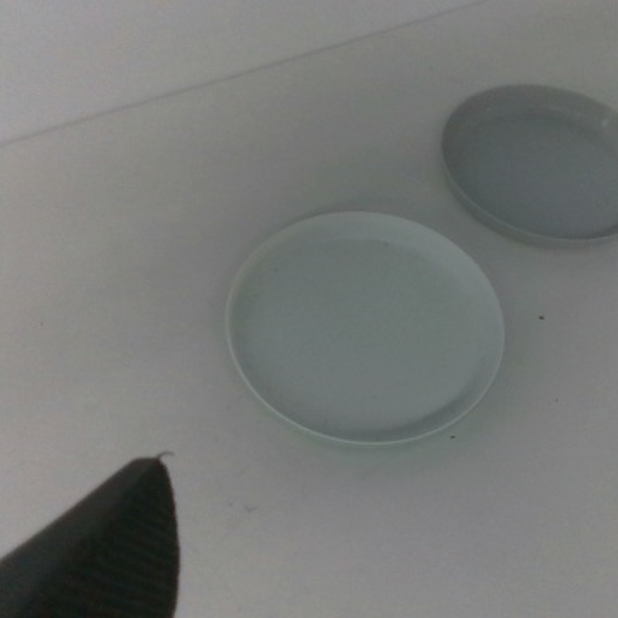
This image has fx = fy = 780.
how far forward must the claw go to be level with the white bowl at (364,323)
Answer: Around 0.396 meters to go.
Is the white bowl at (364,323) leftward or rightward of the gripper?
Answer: The answer is left.
